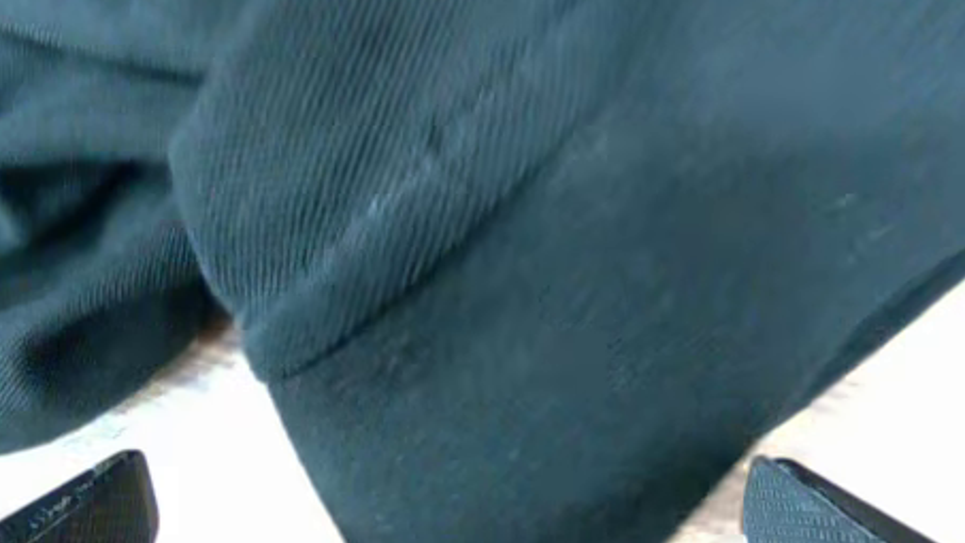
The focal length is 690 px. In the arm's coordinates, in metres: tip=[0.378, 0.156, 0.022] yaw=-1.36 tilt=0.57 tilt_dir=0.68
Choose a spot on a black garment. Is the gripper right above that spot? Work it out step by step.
Black garment: at (571, 128)
Going straight down, the gripper lands at: (491, 461)
Error right in the image ≈ 0.013 m
Error up in the image ≈ 0.052 m
Image right, in the arm's axes = (cos(yaw), sin(yaw)) = (cos(-1.36), sin(-1.36)) = (0.209, -0.978)
Image up, in the arm's axes = (-sin(yaw), cos(yaw)) = (0.978, 0.209)
Move = error right * image right + error up * image up = 0.013 * (0.209, -0.978) + 0.052 * (0.978, 0.209) = (0.054, -0.002) m
New position = tip + move = (0.378, 0.156) + (0.054, -0.002) = (0.432, 0.154) m
Length of the move = sqrt(0.054^2 + (-0.002)^2) = 0.054 m
Lined up (within 0.02 m)? 0.054 >= 0.02, so no
